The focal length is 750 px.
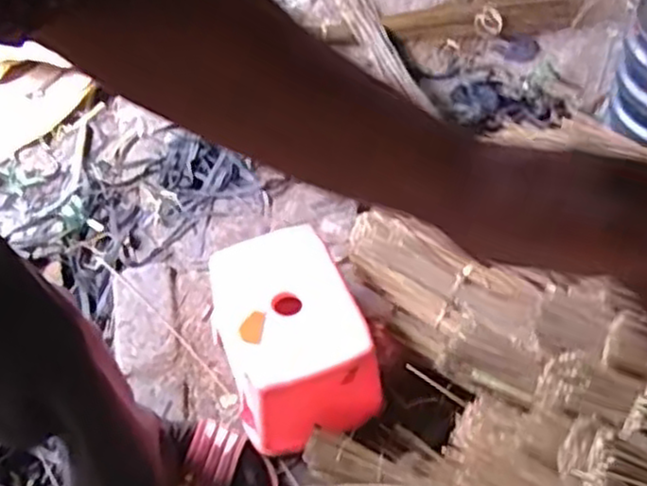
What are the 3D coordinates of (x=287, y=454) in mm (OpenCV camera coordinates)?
(-51, 295, 1041)

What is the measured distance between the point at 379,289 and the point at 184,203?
17.57 inches

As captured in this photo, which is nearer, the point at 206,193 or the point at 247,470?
the point at 247,470

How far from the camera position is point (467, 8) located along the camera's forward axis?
1.54 m

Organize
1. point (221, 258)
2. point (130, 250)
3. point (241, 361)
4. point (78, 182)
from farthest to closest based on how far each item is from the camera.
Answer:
point (78, 182)
point (130, 250)
point (221, 258)
point (241, 361)

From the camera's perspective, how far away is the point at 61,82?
1680 mm

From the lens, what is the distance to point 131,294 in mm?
1225

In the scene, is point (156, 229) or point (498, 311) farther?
point (156, 229)

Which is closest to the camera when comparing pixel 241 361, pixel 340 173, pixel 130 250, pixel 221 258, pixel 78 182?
pixel 340 173

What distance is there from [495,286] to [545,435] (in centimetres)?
30.8

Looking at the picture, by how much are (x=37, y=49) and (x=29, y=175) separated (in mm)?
315

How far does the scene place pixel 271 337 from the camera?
1.00m

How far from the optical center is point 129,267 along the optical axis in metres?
1.27

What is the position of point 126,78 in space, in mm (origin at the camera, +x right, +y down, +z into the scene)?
(-106, -89, 401)

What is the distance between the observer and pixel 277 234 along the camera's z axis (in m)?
1.11

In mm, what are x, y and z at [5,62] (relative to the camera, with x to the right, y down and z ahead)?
(-720, -408, 1681)

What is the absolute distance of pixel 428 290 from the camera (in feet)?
3.56

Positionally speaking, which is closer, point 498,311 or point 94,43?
point 94,43

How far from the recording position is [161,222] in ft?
4.45

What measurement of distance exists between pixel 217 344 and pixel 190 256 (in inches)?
7.61

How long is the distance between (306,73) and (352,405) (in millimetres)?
720

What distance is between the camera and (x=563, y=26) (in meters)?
1.53

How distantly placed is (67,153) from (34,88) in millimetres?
243
